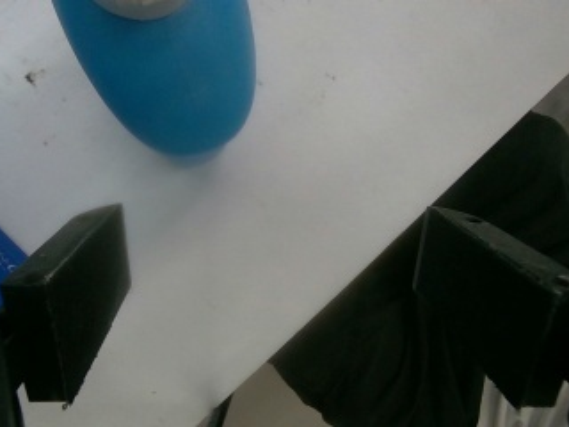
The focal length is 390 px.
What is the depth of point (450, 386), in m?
0.396
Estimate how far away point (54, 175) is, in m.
0.260
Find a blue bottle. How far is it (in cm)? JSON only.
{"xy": [168, 64], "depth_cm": 9.7}
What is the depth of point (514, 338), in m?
0.072
